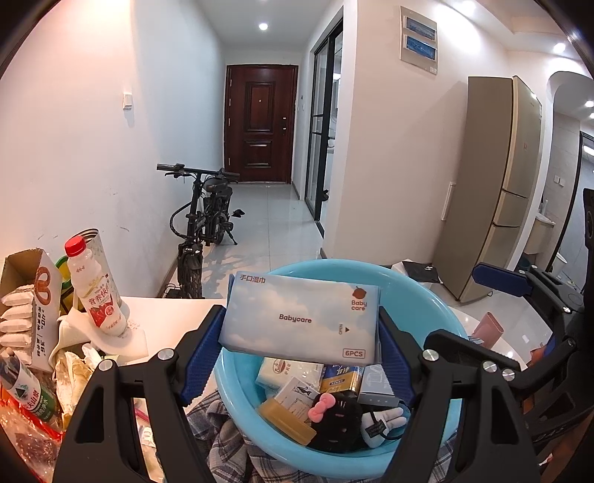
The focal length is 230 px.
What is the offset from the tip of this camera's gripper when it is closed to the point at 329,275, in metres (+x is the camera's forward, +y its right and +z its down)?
(0.220, 0.053, 0.007)

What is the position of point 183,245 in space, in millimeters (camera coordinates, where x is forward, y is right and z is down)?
(1177, -631, -18)

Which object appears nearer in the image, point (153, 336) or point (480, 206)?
point (153, 336)

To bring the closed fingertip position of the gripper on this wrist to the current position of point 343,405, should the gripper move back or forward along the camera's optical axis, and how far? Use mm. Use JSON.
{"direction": "forward", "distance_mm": 51}

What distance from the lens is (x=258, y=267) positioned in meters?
1.80

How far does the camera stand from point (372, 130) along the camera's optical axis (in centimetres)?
122.1

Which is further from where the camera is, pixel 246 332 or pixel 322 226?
pixel 322 226

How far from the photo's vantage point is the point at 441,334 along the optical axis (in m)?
0.09

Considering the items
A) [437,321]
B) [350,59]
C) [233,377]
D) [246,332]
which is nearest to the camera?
[246,332]

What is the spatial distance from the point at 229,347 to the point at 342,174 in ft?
4.70

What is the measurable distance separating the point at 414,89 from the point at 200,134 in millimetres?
2126

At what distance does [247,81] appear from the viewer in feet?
9.65

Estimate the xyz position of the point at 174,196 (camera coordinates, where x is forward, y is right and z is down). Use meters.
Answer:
(1.628, -0.978, -0.420)

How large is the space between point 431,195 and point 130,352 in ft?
6.14

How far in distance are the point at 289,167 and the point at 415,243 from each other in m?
2.75

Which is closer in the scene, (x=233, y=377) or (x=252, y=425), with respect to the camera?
(x=252, y=425)

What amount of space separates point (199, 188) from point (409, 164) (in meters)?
1.34

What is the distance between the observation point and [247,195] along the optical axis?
331.6 centimetres

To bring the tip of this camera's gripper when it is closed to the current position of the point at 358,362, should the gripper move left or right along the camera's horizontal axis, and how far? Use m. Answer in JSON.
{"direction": "right", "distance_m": 0.027}

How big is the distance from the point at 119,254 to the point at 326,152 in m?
2.08

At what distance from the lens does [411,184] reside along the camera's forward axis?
4.671ft

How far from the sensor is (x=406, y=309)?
1.019ft

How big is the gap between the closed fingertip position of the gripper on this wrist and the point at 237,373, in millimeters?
118

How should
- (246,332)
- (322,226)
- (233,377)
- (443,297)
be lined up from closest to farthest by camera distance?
(246,332), (233,377), (443,297), (322,226)

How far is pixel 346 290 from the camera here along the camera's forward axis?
0.11 metres

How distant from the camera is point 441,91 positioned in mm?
1072

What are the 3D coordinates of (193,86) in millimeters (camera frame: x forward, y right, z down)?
(1624, -986, -1557)
